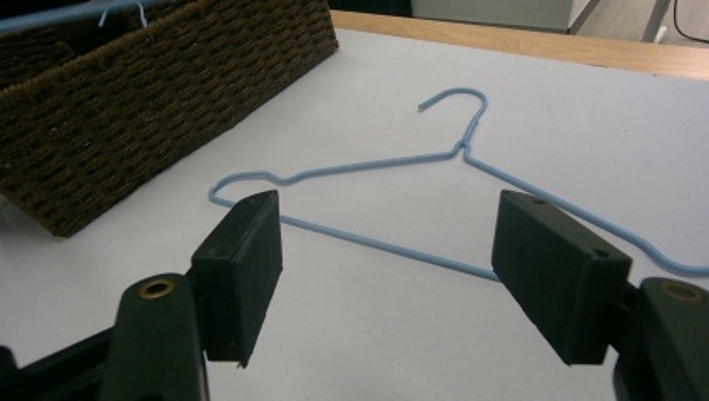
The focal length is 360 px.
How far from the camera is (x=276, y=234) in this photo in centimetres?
9.9

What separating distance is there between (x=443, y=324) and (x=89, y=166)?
1.046 feet

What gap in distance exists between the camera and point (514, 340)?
0.195 metres

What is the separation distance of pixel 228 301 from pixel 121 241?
298 millimetres

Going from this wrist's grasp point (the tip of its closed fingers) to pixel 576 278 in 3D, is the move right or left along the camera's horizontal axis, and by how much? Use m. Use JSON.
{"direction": "right", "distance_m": 0.035}

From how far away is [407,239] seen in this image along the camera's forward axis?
25.3 cm

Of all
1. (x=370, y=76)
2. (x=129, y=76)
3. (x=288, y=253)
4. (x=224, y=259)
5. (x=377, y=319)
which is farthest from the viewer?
(x=370, y=76)

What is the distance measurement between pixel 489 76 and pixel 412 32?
0.183 meters

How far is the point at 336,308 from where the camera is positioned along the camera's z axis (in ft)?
0.750

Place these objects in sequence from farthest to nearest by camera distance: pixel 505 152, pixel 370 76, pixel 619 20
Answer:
pixel 619 20, pixel 370 76, pixel 505 152

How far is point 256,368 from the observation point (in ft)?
0.697

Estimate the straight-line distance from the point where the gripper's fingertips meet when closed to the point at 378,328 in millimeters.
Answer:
123

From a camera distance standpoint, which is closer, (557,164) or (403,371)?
(403,371)

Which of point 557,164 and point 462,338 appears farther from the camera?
point 557,164

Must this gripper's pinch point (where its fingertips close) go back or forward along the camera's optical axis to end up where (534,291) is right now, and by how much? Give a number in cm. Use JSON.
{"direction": "back", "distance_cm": 2.7}

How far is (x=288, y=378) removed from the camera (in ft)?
0.674

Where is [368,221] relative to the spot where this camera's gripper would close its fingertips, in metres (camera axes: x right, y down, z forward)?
(0.002, 0.009, 0.159)

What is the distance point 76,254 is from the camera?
309mm

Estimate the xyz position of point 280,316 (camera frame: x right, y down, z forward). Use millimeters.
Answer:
(-47, 75, 233)

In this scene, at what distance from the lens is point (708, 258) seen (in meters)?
0.205

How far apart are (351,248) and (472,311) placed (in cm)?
9.0

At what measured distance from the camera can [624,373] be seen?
0.066m

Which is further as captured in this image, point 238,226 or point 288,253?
point 288,253

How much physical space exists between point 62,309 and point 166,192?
122 millimetres

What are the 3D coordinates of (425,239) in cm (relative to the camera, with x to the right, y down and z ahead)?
(4.9, 2.7, 25.0)

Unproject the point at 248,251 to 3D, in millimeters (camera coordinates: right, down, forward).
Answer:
(-22, 11, 75)

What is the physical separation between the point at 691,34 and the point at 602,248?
1912 mm
